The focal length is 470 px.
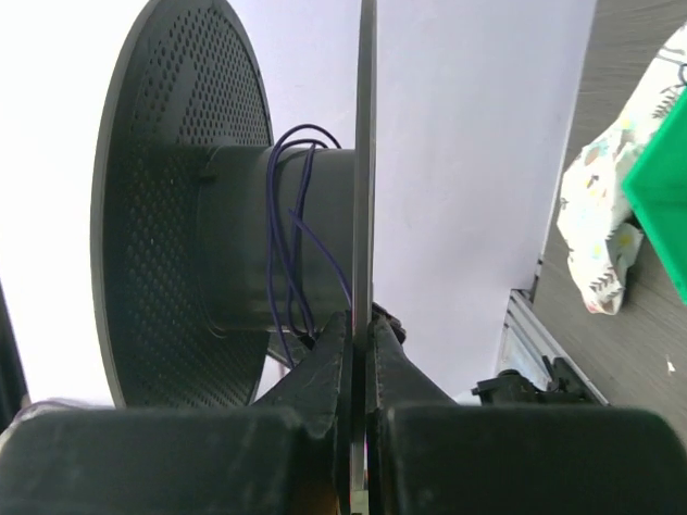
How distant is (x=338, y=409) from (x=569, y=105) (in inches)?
31.82

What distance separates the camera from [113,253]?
0.398ft

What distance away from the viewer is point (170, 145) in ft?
0.487

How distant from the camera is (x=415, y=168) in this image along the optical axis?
31.39 inches

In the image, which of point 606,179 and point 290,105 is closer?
point 606,179

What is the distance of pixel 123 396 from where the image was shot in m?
0.127

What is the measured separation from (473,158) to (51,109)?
26.35 inches

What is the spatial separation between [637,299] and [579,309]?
0.412ft

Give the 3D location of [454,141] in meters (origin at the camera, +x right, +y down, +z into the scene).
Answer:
(0.188, -0.194, 0.781)

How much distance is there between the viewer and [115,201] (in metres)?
0.122

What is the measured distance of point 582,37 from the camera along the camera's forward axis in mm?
682

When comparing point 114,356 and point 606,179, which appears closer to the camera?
point 114,356

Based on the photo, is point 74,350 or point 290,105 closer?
point 290,105

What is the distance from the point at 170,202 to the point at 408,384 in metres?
0.099

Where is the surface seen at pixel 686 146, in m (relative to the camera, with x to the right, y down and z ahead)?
(0.298, -0.097, 0.388)

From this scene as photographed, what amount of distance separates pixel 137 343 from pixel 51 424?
103 millimetres

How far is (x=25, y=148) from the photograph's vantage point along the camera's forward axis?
763 millimetres

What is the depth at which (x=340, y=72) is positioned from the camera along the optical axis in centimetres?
73.8

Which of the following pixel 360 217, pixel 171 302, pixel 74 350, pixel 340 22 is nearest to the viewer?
pixel 360 217

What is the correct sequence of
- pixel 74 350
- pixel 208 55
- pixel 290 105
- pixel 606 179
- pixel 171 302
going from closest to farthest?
1. pixel 171 302
2. pixel 208 55
3. pixel 606 179
4. pixel 290 105
5. pixel 74 350

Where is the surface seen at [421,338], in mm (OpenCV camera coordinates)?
(156, 161, 926)

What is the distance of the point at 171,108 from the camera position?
0.150 m

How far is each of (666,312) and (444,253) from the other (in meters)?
0.420
